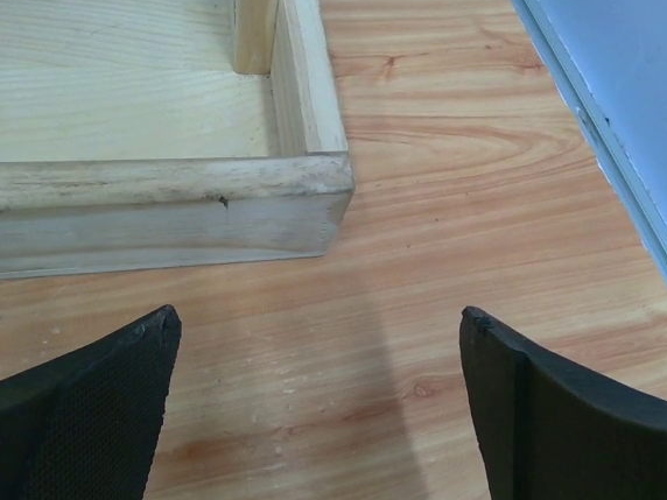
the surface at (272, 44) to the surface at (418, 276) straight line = 0.124 m
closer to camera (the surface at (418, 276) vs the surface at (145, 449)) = The surface at (145, 449)
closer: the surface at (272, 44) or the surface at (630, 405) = The surface at (630, 405)
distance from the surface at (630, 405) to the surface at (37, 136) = 0.228 m
